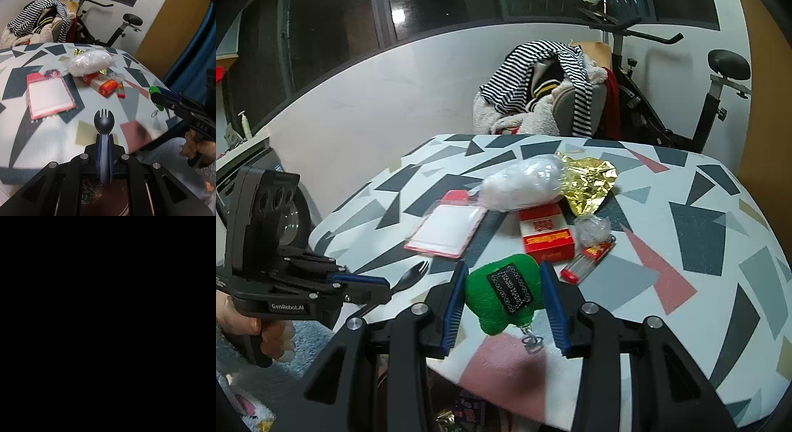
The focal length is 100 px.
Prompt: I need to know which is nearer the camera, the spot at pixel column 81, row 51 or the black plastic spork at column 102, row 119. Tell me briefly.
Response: The black plastic spork at column 102, row 119 is the nearer one.

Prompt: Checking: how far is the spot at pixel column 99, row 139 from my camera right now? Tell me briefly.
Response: Approximately 10.9 cm.

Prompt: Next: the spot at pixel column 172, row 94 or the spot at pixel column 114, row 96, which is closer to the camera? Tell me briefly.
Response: The spot at pixel column 172, row 94 is in front.

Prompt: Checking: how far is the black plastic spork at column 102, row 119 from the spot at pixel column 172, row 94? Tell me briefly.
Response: 14.6 cm or so.

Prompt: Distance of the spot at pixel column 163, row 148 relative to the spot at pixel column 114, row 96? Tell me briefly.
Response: About 27.9 cm apart.

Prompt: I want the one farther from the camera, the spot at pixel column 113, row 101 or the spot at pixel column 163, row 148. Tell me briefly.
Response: My answer is the spot at pixel column 163, row 148.

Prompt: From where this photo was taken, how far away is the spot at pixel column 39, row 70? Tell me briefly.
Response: 24.5 cm or so.

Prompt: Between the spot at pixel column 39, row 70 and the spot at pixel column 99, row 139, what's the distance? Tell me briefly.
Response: Just about 28.2 cm.

